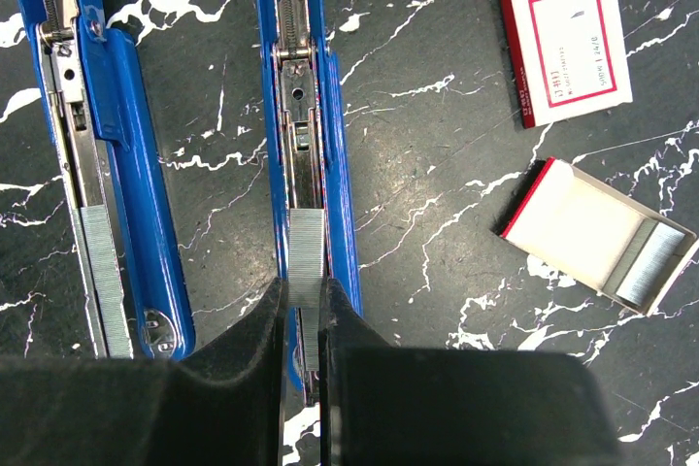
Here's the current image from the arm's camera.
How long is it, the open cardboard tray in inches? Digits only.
2.8
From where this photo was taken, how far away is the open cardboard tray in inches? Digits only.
7.0
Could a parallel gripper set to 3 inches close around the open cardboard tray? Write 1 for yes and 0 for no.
1
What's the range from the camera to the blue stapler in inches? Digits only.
7.0
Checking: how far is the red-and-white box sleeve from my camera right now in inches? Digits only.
6.4
